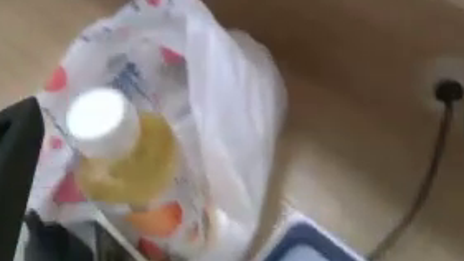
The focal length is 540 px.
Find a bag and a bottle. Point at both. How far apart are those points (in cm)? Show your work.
Bag: at (228, 103), depth ≈ 42.1 cm
Bottle: at (132, 175), depth ≈ 31.8 cm
Offset across the image ≈ 7.8 cm
Depth offset = 42.1 − 31.8 = 10.3 cm
Total distance = √(offset across the image² + depth offset²) = √(7.8² + 10.3²) = 12.9 cm
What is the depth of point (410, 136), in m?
0.456
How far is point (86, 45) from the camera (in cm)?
49.5
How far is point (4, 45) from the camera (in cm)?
63.3
